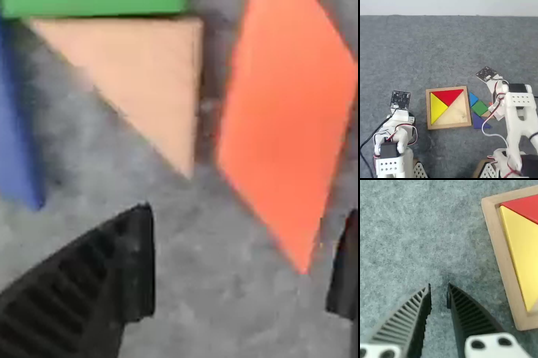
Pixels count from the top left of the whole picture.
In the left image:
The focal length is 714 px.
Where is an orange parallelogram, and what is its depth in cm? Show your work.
Pixel: (284, 118)
Endpoints: (224, 88), (350, 116)
Apparent size = sqrt((350 - 224)^2 + (116 - 88)^2) = 129 px
Actual size: about 2.7 cm
Distance = focal length * actual size / apparent size = 714 * 2.7 / 129 = 14.9 cm
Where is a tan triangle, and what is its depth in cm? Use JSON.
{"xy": [139, 77], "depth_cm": 14.6}
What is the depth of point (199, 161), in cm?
16.1
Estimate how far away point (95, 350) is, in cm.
10.0
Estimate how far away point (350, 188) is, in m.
0.165
